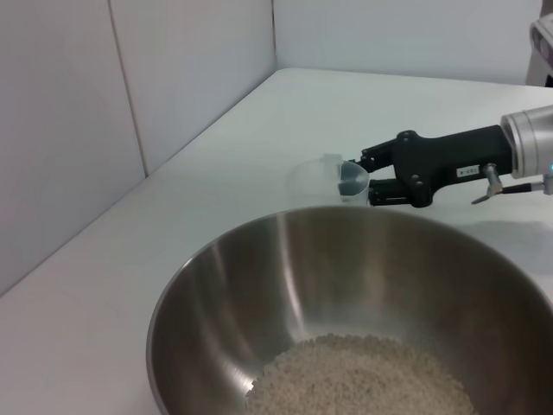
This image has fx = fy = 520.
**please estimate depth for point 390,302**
38.6 centimetres

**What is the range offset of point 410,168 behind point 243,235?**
7.8 centimetres

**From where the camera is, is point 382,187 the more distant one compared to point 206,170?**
No

